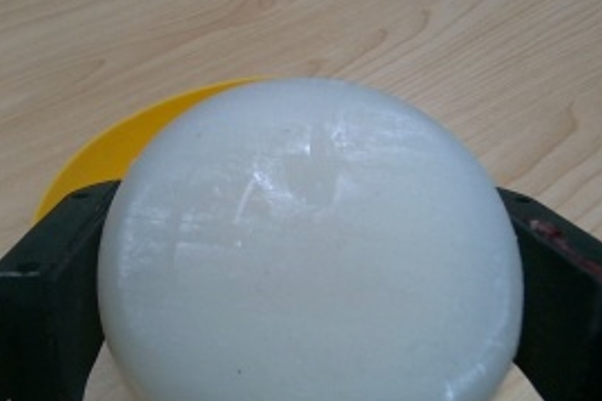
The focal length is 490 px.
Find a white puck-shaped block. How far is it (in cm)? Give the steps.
Pixel: (308, 281)
Opposite edges: (101, 265), (518, 265)
Span in pixels = 518 - 101 = 417 px
Actual span: about 6.3 cm
Distance from the camera = focal length * actual span / span in pixels = 490 * 6.3 / 417 = 7.4 cm
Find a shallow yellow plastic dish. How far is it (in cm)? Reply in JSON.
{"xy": [105, 157], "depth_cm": 18.1}
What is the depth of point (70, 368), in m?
0.071
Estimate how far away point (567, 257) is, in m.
0.071
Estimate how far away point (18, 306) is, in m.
0.066
